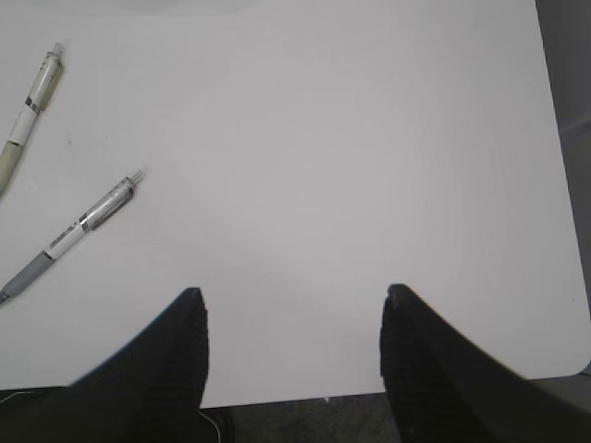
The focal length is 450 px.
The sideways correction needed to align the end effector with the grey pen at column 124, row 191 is 13 centimetres to the left.
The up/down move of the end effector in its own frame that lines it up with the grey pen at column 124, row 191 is 7 centimetres down.
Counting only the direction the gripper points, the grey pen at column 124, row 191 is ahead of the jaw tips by 25 centimetres.
